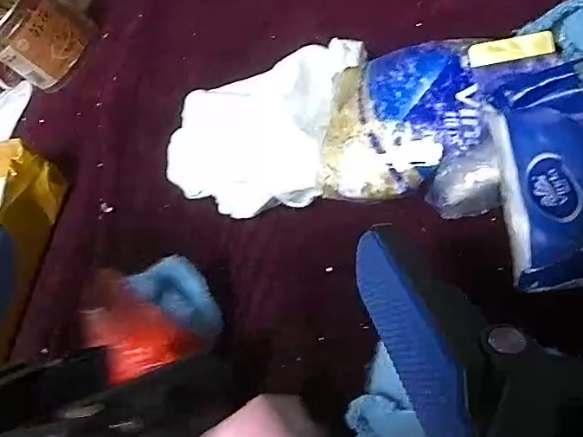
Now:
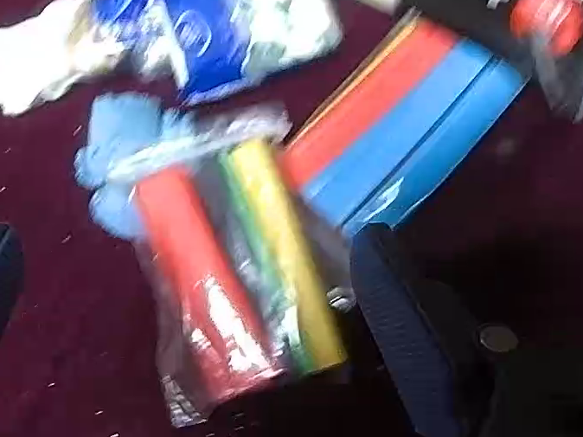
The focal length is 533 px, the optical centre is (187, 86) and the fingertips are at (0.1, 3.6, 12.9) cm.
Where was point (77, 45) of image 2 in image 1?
[343, 147]
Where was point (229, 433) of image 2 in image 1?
out of view
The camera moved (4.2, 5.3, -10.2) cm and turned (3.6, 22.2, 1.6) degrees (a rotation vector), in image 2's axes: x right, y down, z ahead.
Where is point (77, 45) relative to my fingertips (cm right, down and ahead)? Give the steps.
Match in image 1: (343, 147)
Lens distortion: small
Corrected for the turn = (343, 147) rotated by (-3.6, -22.2, -1.6) degrees = (134, 177)
Disparity in y = 177 − 45 = 132 px
Pixels from centre = 177 − 86 = 91 px
Depth = (focal length × move down − pixels from centre × move ahead) ÷ disparity = (533 × 5.3 − 91 × (-10.2)) ÷ 132 = (2824.9 − (-928.2)) ÷ 132 = 3753.1 ÷ 132 = 28.4 cm
Right of the camera = (x − centre x) × depth ÷ focal length = (77 − 187) × 28.4 ÷ 533 = -5.9 cm
Down from the camera = (y − centre y) × depth ÷ focal length = (45 − 86) × 28.4 ÷ 533 = -2.2 cm
From the fingertips = (right, down, depth) − fingertips = (-5.9, -2.2, 28.4) − (0.1, 3.6, 12.9) = (-6.0, -5.8, 15.5) cm
Would the fingertips close on that exact spot? no
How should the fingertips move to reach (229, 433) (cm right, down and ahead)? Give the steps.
Match in image 1: out of view, so can't triangulate
Depth by eye ≈ 15.2 cm
Right of the camera ≈ 1.4 cm
Down from the camera ≈ 11.7 cm
From the fingertips = (right, down, depth) − fingertips = (1.4, 11.7, 15.2) − (0.1, 3.6, 12.9) = (1.3, 8.1, 2.3) cm
Would the fingertips close on that exact spot? no
